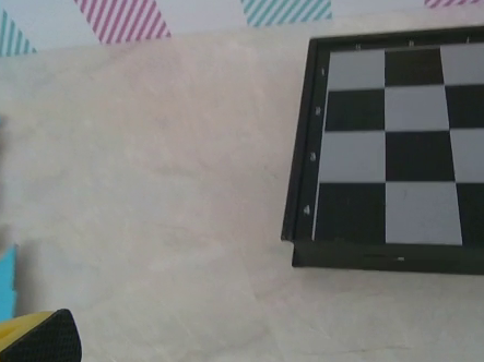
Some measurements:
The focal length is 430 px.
[request] Which direction and how far sideways to align the fingertips with the checkerboard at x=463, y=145 (centimeters)?
[reply] Right 11.1 cm.
[request] how far ahead along the gripper direction is the checkerboard
[centimeters]
[reply] 17.4 cm.
